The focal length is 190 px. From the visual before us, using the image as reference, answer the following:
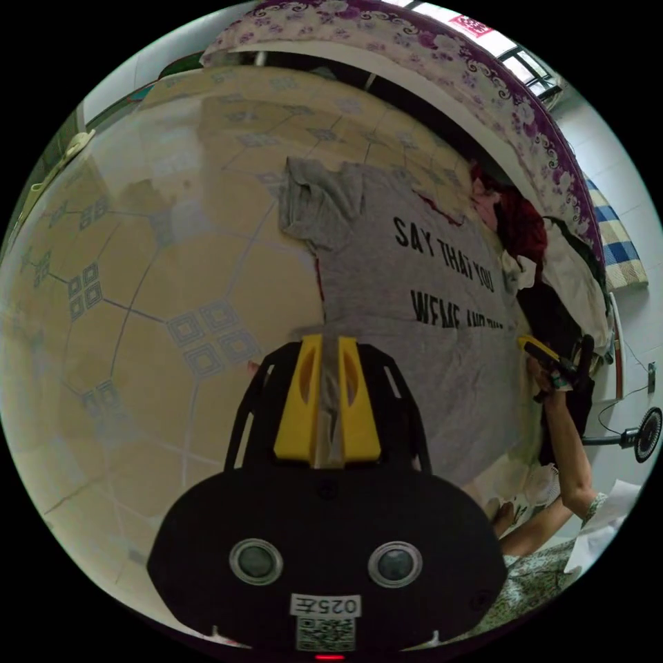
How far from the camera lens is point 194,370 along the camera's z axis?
149mm

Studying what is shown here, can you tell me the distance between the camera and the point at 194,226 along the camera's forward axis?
16.6 centimetres

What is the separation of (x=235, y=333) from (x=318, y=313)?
88mm

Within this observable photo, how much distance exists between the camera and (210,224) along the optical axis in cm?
17.3

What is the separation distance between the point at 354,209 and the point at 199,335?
0.840 ft

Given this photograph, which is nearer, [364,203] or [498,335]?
[364,203]

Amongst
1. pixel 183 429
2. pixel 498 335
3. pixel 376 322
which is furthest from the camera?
pixel 498 335

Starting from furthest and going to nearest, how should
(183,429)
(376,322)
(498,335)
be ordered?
(498,335) → (376,322) → (183,429)

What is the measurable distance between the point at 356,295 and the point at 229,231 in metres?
0.166

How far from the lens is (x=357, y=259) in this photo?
0.761ft

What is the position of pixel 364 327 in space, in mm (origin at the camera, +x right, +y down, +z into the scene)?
(32, -13, 214)

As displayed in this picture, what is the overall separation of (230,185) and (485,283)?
531 millimetres

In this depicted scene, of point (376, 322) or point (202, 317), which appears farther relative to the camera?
point (376, 322)

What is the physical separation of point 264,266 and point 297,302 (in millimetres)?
54

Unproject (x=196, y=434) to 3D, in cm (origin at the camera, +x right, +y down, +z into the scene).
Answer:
(-12.8, 8.9, 13.9)

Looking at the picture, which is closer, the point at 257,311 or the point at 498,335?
the point at 257,311

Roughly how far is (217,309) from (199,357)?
0.162ft

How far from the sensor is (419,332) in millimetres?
244

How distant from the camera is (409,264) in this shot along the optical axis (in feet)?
0.872

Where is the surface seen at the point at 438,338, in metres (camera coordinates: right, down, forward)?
(0.149, -0.001, 0.258)

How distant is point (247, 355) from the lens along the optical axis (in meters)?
0.170

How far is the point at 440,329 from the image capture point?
26.5cm

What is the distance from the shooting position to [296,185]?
0.220 m
